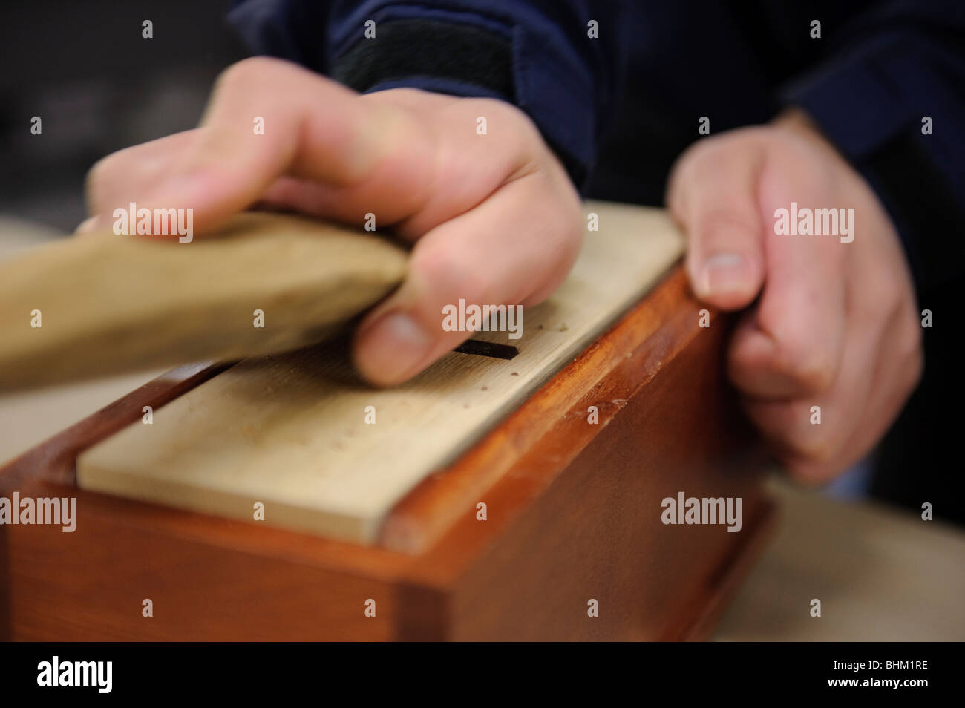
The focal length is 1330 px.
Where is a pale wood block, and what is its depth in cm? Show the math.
Position in the image: (324, 405)
Endpoints: (82, 487), (681, 251)
Apparent span = √((681 − 82)² + (487 − 251)²) = 644 px
Physical span ≈ 17.0 cm
Distance from the camera = focal length × physical span / apparent span = 1330 × 17.0 / 644 = 35.1 cm
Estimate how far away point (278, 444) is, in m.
0.342
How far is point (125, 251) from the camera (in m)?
0.307
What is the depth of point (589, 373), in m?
0.388
